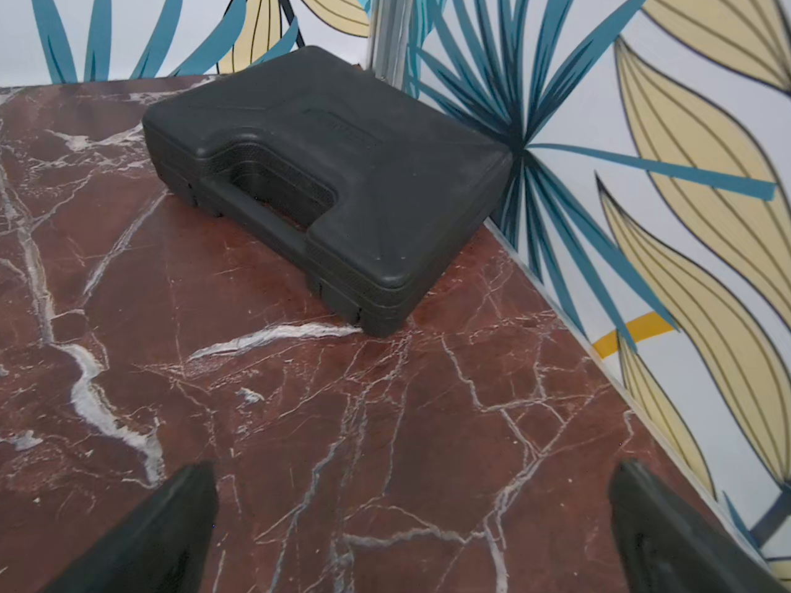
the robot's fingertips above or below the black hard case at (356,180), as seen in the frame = below
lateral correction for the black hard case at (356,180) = left
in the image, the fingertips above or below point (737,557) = above
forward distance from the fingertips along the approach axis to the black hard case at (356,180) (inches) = 8.4
